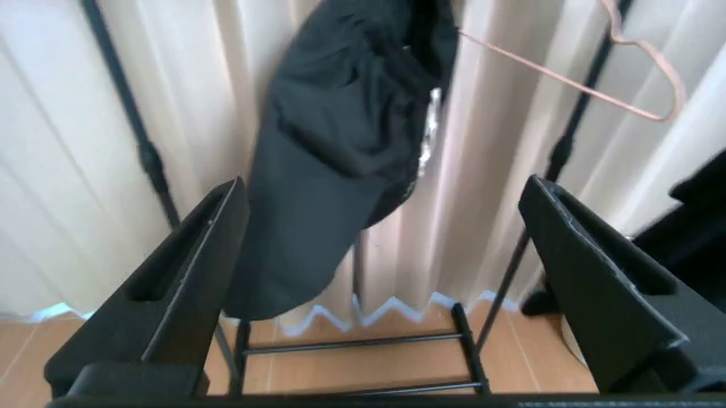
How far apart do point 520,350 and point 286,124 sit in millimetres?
1212

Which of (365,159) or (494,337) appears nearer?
(365,159)

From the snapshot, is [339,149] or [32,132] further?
[32,132]

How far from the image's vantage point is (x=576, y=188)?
1.005 meters

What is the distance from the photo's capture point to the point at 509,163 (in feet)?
3.019

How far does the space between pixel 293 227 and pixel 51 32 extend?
0.617 metres

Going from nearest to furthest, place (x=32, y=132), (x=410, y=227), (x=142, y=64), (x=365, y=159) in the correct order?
(x=365, y=159)
(x=142, y=64)
(x=32, y=132)
(x=410, y=227)

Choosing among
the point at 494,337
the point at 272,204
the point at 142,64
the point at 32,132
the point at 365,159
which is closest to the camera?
the point at 272,204

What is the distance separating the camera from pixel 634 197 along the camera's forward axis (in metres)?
1.063

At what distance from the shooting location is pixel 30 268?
1.110 meters

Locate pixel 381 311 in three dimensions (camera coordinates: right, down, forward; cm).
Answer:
(8.4, 39.4, 137.1)

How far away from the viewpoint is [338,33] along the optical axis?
0.430 meters

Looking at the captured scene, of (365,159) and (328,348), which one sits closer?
(365,159)

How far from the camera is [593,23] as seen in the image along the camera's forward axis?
765 millimetres

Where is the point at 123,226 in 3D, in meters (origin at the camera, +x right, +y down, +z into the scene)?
(-0.649, 0.059, 1.014)

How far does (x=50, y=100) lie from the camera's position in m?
0.757

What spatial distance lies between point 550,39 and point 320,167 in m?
0.562

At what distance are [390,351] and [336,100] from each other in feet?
3.382

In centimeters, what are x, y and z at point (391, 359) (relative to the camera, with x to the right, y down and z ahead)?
(11.0, 51.9, 123.5)

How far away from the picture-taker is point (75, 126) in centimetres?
80.2

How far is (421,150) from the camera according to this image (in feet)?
2.089

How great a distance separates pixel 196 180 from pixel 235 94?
0.250 meters

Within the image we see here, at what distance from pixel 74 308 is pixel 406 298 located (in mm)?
1161
